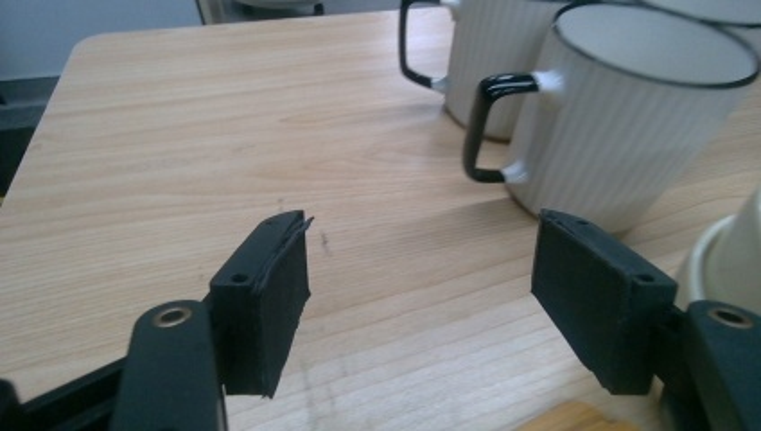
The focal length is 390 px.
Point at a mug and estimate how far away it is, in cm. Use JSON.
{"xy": [643, 78], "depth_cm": 14.9}
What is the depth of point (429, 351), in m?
0.172
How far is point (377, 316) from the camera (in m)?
0.182
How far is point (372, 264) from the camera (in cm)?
20.1
